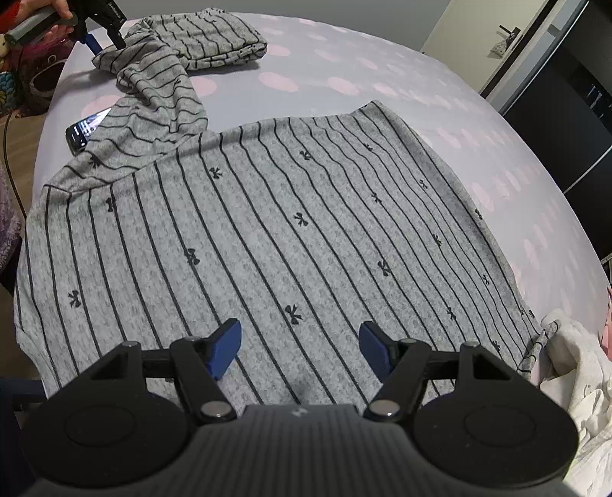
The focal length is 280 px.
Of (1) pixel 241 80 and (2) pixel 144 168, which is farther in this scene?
(1) pixel 241 80

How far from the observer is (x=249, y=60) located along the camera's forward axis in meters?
0.42

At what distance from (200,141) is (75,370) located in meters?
0.27

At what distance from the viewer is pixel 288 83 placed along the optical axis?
0.45 metres

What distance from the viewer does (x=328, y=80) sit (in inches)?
19.79

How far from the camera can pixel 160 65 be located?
1.041 feet

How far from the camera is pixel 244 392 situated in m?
0.20

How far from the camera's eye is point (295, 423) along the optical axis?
0.05 meters

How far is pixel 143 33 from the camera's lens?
1.018 feet

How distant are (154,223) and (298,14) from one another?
190.1 cm

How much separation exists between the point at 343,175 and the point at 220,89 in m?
0.24

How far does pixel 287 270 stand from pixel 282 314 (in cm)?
4.3

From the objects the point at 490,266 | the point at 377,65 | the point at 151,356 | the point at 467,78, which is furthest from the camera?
the point at 467,78

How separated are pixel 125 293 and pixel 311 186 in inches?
9.08

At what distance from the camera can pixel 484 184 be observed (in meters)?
0.52

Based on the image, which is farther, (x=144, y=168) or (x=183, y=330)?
(x=144, y=168)

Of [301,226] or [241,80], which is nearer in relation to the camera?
[301,226]

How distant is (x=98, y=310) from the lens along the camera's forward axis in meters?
0.19

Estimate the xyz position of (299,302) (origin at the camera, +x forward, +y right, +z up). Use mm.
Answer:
(252, -1, -41)

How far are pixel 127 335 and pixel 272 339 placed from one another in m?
0.12

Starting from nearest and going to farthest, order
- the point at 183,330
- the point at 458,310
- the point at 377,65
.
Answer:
1. the point at 183,330
2. the point at 458,310
3. the point at 377,65

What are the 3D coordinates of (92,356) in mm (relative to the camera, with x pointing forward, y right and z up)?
(172, -164, -79)

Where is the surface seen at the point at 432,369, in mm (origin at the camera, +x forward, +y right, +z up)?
(84, 44, -38)
